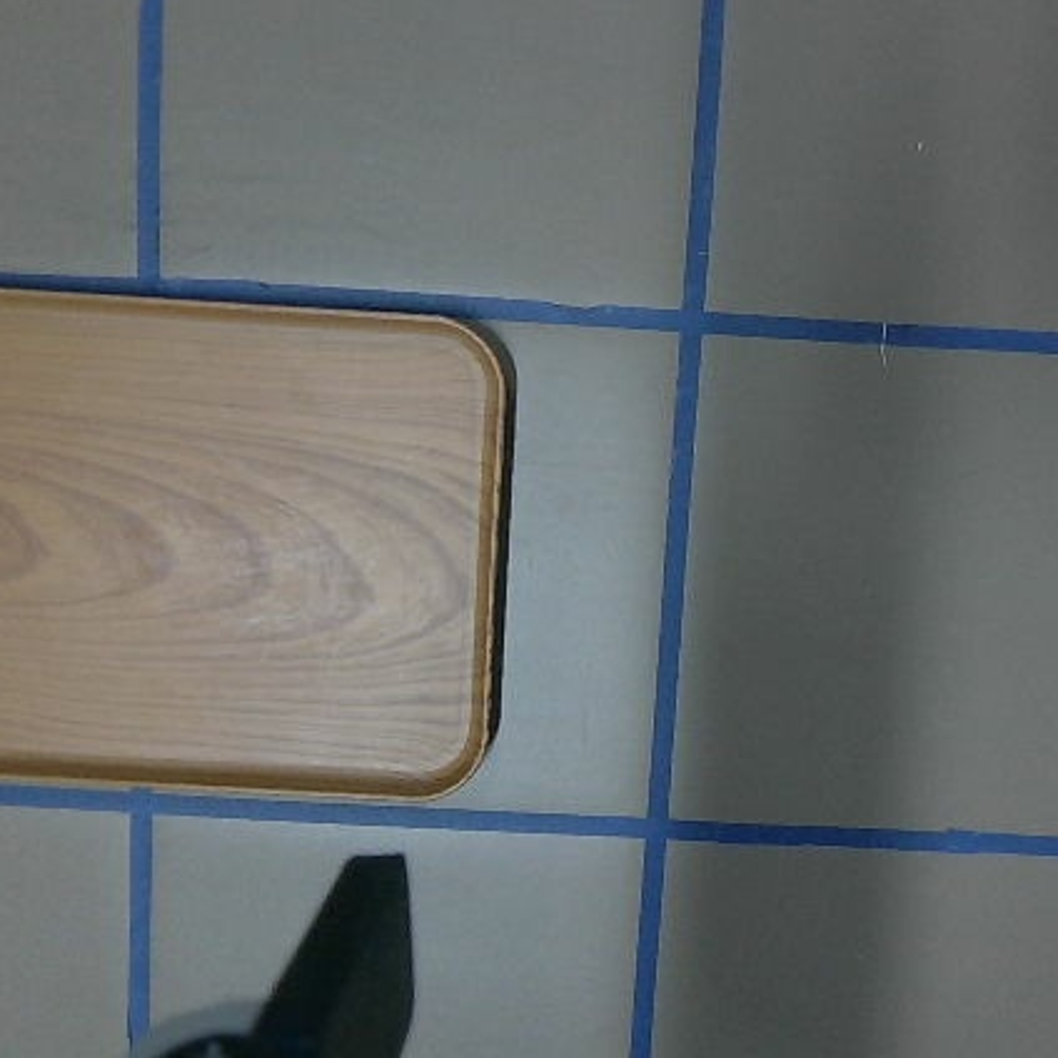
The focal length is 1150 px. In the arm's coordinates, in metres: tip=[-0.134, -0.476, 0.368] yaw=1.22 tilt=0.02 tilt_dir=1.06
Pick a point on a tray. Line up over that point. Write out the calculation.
Tray: pixel (178, 540)
Going straight down, the gripper lands at: (676, 500)
Gap right in the picture ≈ -0.227 m
Gap up in the picture ≈ -0.015 m
Picture right, in the arm's axes = (cos(yaw), sin(yaw)) = (cos(1.22), sin(1.22)) = (0.344, 0.939)
Picture up, in the arm's axes = (-sin(yaw), cos(yaw)) = (-0.939, 0.344)
Move = gap right · picture right + gap up · picture up = -0.227 · (0.344, 0.939) + (-0.015) · (-0.939, 0.344) = (-0.064, -0.218) m
Goal = tip + move = (-0.134, -0.476) + (-0.064, -0.218) = (-0.198, -0.694) m
Length of the move = √((-0.064)² + (-0.218)²) = 0.227 m
Lined up to begin with (within 0.02 m)? 0.227 ≥ 0.02, so no
